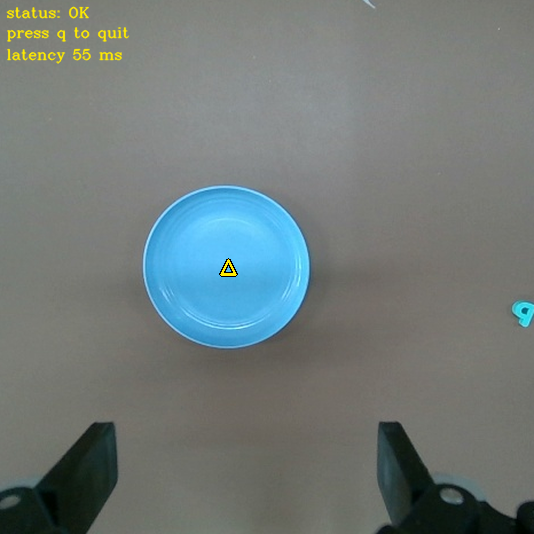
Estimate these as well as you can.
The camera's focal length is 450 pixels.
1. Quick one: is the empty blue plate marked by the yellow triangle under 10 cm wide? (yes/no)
no
